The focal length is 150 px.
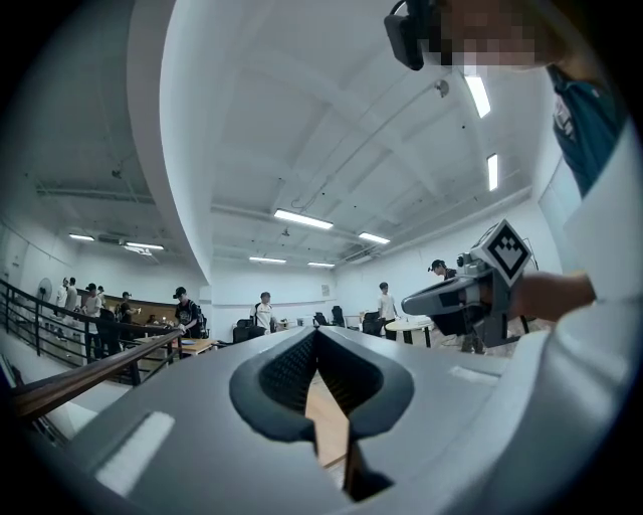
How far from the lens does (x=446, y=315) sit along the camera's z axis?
0.163 metres

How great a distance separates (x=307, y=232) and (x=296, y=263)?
1899 millimetres

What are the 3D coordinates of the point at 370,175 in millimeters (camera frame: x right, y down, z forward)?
(1168, -1682, 2935)

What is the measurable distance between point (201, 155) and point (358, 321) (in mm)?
6787

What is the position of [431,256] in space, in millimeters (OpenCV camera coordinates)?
(3696, 109, 4141)

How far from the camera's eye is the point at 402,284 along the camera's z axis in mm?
4764

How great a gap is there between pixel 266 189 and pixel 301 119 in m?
1.572

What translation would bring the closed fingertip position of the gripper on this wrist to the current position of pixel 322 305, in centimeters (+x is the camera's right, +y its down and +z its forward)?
(26.7, 231.0, 656.4)

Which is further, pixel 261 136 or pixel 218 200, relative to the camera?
pixel 218 200

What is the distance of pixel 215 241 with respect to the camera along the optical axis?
4321 millimetres

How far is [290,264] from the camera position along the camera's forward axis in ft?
20.696

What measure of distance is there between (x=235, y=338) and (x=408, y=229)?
531.4cm

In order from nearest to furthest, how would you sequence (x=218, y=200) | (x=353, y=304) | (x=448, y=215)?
(x=218, y=200), (x=448, y=215), (x=353, y=304)

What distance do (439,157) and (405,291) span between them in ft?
13.328

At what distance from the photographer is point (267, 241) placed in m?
5.068

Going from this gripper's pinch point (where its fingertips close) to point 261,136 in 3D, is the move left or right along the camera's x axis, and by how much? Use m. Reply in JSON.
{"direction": "left", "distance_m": 0.869}

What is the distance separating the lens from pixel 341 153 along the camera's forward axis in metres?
2.441

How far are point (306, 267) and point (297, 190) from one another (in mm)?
4275

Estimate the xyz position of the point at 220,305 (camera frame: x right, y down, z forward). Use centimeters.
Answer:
(-344.7, 187.3, 477.9)

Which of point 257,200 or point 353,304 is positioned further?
point 353,304

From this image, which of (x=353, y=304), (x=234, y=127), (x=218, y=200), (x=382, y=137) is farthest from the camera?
(x=353, y=304)

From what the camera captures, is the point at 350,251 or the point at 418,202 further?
the point at 350,251

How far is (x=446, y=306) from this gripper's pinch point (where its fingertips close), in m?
0.159

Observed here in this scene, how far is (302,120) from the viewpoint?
185.9 centimetres

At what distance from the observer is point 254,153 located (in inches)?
87.11

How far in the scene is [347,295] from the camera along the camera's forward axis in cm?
653.8

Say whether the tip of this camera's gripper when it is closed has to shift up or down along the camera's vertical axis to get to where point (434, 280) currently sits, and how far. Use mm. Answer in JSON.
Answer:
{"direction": "down", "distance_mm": 768}
